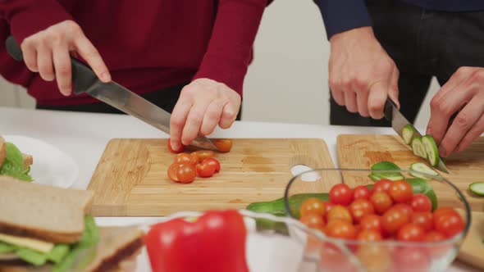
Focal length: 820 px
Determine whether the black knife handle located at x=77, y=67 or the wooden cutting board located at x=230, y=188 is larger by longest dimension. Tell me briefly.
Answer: The wooden cutting board is bigger in reality.
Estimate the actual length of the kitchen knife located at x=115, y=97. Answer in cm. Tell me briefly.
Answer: 30.6 cm or so.
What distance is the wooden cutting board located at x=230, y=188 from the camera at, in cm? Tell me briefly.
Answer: The camera is 100.0 cm from the wooden cutting board located at x=230, y=188.
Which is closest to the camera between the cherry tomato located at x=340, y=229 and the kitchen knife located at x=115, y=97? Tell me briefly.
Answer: Pretty sure it's the cherry tomato.
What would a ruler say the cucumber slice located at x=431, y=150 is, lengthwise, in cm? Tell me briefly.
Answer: I'd guess 4.1 cm.
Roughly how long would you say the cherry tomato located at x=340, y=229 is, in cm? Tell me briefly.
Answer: 2.8 cm or so.
